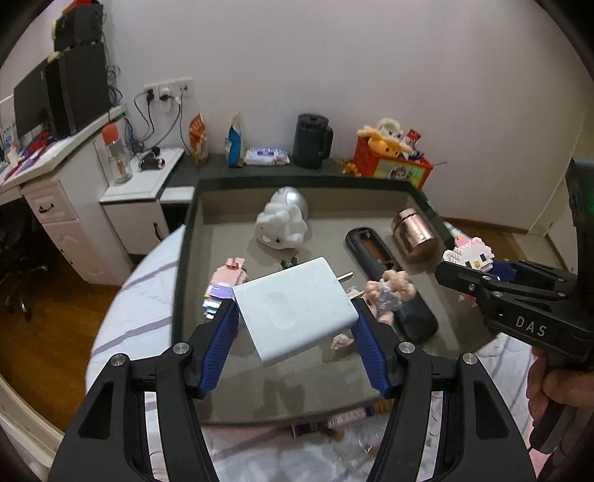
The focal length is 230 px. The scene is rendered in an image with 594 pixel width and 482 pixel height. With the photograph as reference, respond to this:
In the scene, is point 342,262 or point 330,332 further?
point 342,262

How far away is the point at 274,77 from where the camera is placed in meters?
0.772

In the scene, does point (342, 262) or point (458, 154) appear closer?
point (342, 262)

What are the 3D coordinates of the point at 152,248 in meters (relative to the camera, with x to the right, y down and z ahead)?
(-0.658, 0.024, 0.942)

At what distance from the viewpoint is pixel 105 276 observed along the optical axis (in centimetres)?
84.3

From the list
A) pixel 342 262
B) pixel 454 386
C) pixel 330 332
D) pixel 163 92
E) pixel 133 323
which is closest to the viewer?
pixel 454 386

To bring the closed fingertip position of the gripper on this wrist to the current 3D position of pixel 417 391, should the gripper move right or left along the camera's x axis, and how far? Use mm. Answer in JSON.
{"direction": "right", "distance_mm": 37}

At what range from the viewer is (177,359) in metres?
0.065

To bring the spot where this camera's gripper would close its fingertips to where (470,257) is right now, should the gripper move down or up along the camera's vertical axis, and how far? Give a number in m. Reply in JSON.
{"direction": "up", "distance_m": 0.024}

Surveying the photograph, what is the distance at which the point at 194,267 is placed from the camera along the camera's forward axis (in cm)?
19.4

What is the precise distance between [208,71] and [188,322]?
1000 mm

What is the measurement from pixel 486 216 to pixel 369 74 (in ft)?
5.370

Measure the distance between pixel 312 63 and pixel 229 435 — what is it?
109.2cm

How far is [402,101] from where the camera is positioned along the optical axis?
84.9 centimetres

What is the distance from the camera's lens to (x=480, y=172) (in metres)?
1.134

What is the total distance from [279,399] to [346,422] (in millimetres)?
55

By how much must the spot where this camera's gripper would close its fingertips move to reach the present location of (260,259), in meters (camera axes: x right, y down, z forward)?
(-0.032, -0.018, 0.106)

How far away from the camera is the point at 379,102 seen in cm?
86.4

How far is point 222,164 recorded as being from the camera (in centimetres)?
93.9

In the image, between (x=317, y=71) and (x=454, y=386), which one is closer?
(x=454, y=386)

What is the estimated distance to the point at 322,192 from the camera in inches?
10.71

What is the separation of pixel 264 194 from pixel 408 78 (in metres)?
1.041

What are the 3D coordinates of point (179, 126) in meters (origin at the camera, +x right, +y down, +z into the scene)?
(-0.519, -0.547, 0.872)

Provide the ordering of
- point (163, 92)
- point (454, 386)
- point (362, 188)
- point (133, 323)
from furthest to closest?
point (163, 92) → point (362, 188) → point (133, 323) → point (454, 386)

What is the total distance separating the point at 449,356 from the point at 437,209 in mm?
1551

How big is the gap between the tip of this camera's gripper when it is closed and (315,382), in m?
0.085

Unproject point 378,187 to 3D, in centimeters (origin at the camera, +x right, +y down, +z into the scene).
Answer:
(11.5, -7.4, 28.2)
